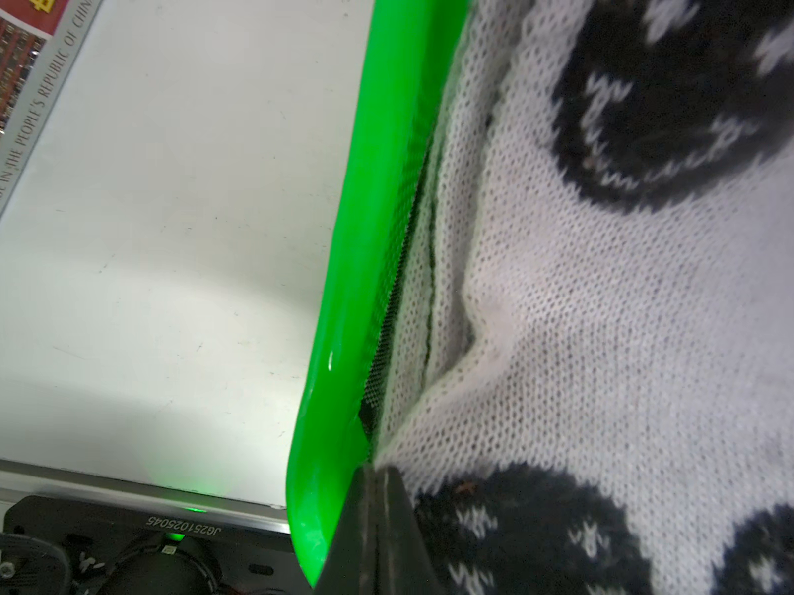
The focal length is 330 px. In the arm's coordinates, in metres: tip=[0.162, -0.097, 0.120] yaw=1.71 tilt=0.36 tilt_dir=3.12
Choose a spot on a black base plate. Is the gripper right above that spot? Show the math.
Black base plate: at (157, 524)
Where the gripper would land: (371, 360)
Error right in the picture ≈ -0.131 m
Error up in the picture ≈ -0.095 m
Picture right, in the arm's axes = (cos(yaw), sin(yaw)) = (cos(1.71), sin(1.71)) = (-0.139, 0.990)
Picture up, in the arm's axes = (-sin(yaw), cos(yaw)) = (-0.990, -0.139)
Move = error right · picture right + error up · picture up = -0.131 · (-0.139, 0.990) + (-0.095) · (-0.990, -0.139) = (0.112, -0.116) m
Goal = tip + move = (0.162, -0.097) + (0.112, -0.116) = (0.274, -0.213) m
Length of the move = √(0.112² + (-0.116)²) = 0.161 m
Lined up (within 0.02 m)? 0.161 ≥ 0.02, so no
